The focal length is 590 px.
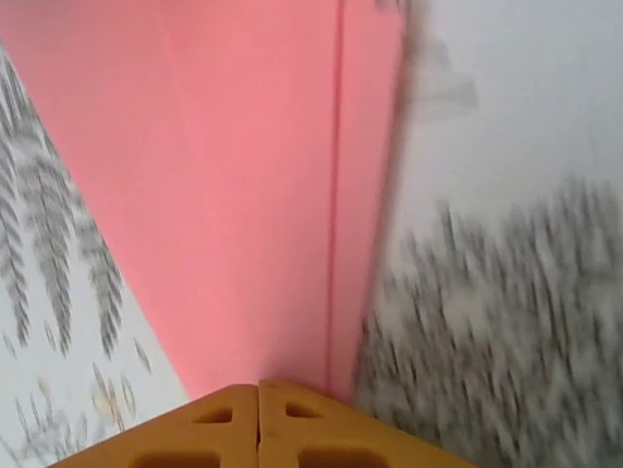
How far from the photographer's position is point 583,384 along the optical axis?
0.224 feet

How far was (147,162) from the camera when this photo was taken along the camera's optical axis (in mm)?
102

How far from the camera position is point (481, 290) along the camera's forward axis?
73 mm

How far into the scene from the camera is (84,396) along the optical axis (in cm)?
13.2

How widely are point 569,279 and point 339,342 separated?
33 mm

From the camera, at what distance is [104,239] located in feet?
0.376

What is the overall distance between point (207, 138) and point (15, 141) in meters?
0.062

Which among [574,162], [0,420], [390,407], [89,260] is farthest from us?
[0,420]

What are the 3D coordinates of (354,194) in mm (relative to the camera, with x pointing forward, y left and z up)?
(80, -6, 5)

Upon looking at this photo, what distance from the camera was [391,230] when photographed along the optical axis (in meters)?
0.078

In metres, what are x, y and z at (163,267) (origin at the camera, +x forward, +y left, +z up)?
(0.106, 0.027, -0.006)

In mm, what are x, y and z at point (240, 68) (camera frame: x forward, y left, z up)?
(86, 11, 25)

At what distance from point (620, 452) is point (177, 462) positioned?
50 mm

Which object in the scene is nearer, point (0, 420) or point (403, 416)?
point (403, 416)

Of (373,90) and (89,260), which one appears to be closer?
(373,90)

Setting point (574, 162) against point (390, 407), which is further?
point (390, 407)

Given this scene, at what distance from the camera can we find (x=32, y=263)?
0.439 ft

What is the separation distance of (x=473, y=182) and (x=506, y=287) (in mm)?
13

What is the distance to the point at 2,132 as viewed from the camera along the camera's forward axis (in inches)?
5.12

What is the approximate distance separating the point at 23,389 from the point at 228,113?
0.347 feet

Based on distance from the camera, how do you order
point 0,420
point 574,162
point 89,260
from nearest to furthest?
point 574,162
point 89,260
point 0,420

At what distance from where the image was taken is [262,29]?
82 mm

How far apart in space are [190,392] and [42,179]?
5.7 cm
